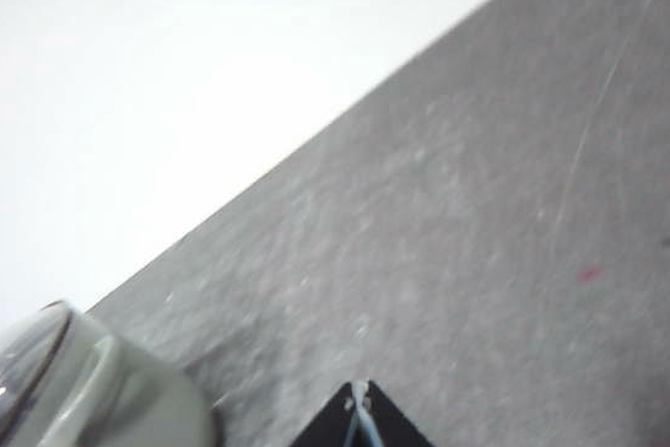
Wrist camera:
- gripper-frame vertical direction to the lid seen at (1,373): down
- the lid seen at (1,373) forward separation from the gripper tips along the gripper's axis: 0.26 meters
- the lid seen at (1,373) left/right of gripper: left
